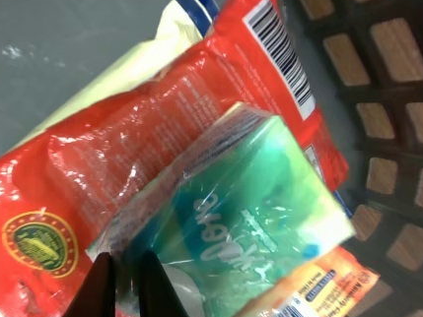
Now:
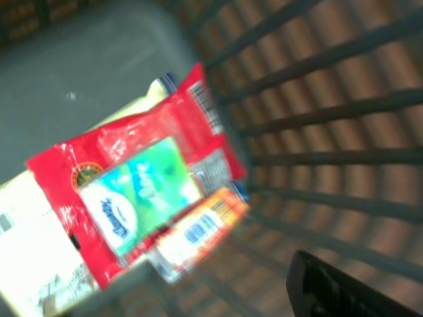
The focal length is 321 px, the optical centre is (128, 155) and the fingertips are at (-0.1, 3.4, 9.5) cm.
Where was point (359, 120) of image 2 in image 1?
out of view
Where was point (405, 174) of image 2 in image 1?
out of view
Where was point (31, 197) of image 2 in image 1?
out of view
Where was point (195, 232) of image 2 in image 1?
out of view
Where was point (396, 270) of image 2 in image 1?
out of view
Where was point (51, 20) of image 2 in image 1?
out of view
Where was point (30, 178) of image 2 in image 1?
out of view
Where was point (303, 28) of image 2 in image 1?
out of view
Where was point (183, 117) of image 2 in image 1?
[235, 88]
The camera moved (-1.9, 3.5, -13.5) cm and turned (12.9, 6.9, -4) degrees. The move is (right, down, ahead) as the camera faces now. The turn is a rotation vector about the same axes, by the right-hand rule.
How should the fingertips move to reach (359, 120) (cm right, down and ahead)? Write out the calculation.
In image 1: out of view, so can't triangulate
Depth ≈ 18.7 cm
Right of the camera ≈ 13.6 cm
Down from the camera ≈ -2.1 cm
Offset = (right, down, depth) - fingertips = (13.6, -2.1, 18.7) - (-0.1, 3.4, 9.5) = (13.7, -5.5, 9.2) cm
Would closing now pinch that exact spot? no
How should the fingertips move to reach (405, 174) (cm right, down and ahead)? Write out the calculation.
In image 1: out of view, so can't triangulate
Depth ≈ 17.4 cm
Right of the camera ≈ 15.2 cm
Down from the camera ≈ 1.1 cm
Offset = (right, down, depth) - fingertips = (15.2, 1.1, 17.4) - (-0.1, 3.4, 9.5) = (15.3, -2.3, 7.9) cm
Would closing now pinch that exact spot? no
